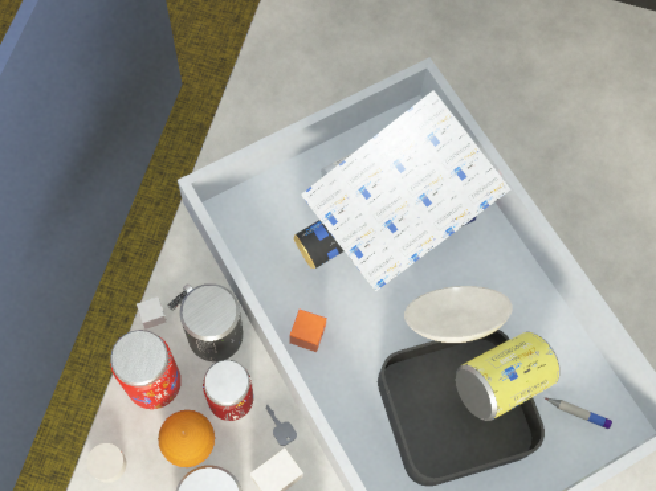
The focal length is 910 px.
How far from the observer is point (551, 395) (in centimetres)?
120.6

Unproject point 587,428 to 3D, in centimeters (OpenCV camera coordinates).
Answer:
(33.5, 23.6, 119.2)

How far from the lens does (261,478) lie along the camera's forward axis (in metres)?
1.109

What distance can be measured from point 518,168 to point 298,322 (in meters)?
0.404

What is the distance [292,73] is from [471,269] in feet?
1.310

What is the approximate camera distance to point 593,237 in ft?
4.249

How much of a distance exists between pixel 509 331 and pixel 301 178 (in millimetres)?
359

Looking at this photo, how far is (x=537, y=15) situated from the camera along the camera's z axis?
143.0 cm

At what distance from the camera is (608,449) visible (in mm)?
1183

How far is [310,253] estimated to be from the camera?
1183mm

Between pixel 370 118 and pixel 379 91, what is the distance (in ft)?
0.223

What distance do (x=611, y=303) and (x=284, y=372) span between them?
1.514ft

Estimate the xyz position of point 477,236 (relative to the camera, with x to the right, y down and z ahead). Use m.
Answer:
(0.209, -0.013, 1.285)

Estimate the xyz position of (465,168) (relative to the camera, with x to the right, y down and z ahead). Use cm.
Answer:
(16.8, -9.4, 112.2)

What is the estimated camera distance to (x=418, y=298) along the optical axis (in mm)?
1225

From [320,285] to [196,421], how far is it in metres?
0.258

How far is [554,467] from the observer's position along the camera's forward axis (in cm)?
117.1

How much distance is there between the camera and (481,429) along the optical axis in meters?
1.181
